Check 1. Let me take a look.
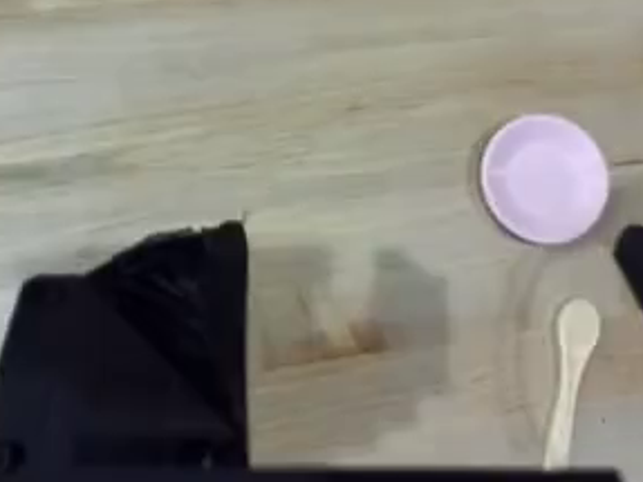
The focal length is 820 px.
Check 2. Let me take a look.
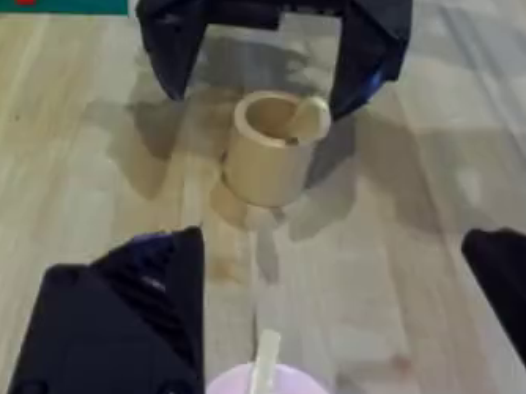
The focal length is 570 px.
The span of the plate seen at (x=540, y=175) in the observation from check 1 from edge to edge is 2.7 in.
